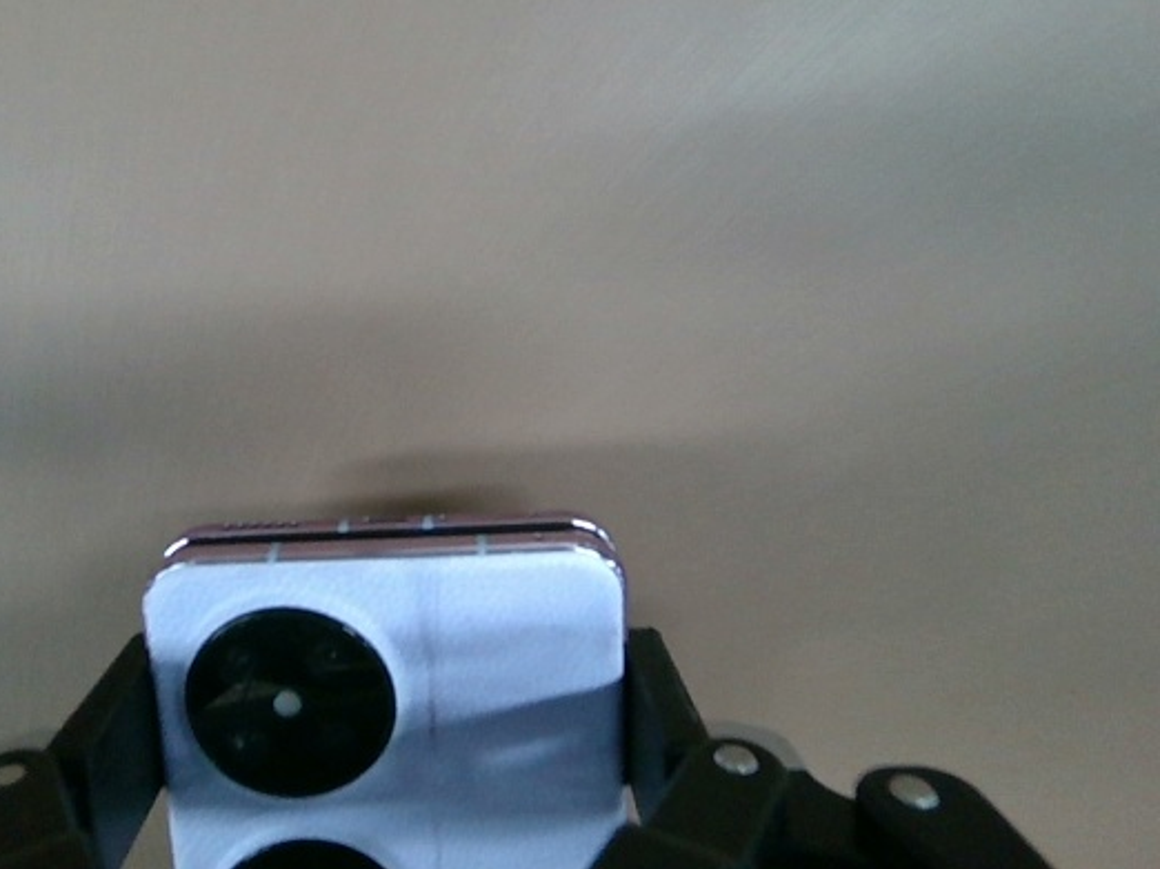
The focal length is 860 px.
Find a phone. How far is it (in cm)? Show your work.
Location: (392, 692)
Edge pixels: (158, 700), (620, 689)
Size in pixels = √((620 - 158)² + (700 - 689)²) = 462 px
Real size ≈ 7.1 cm
Depth = focal length · real size / size in pixels = 860 · 7.1 / 462 = 13.2 cm
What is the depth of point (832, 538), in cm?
18.3
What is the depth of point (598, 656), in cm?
12.9
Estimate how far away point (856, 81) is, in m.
0.170
